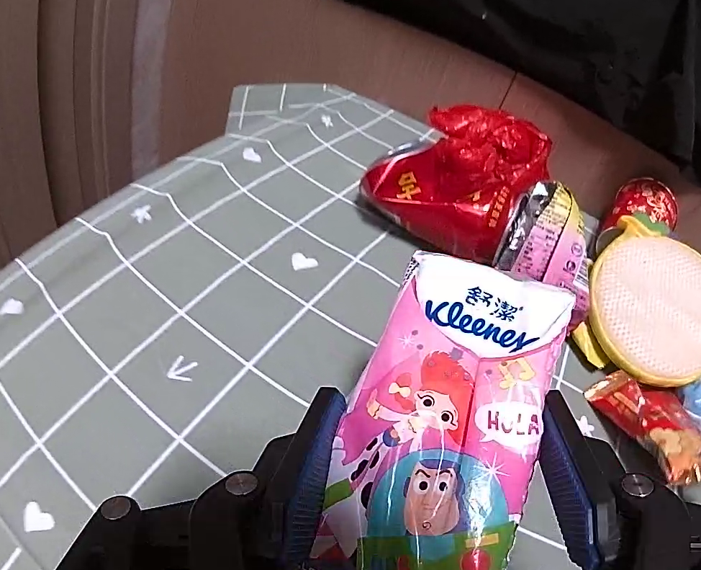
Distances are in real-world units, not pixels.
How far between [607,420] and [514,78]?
31.2 centimetres

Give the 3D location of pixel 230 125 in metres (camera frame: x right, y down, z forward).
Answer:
(-0.144, -0.180, 0.478)

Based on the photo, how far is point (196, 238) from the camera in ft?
0.816

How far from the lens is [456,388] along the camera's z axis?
0.101 metres

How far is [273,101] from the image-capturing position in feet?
1.557

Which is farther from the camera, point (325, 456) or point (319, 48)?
point (319, 48)

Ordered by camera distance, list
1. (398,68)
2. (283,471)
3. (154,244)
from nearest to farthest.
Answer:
(283,471) → (154,244) → (398,68)

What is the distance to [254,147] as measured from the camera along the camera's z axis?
0.323m

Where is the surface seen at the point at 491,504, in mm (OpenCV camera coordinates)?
(29, 48, 84)

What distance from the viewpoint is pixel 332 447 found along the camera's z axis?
0.102 meters

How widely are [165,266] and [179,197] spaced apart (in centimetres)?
6.2

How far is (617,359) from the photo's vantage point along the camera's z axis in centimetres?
22.4

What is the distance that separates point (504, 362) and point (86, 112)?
658 millimetres

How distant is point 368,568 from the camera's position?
0.271ft

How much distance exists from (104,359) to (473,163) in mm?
280

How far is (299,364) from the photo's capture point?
0.680ft

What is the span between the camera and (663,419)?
7.71 inches

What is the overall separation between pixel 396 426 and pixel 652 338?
0.210 m

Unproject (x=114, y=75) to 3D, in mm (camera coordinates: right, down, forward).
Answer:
(-350, -286, 514)

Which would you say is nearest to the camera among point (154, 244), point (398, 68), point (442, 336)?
point (442, 336)

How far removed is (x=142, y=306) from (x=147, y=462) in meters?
0.082

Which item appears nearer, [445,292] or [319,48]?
[445,292]

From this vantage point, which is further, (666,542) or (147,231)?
(147,231)
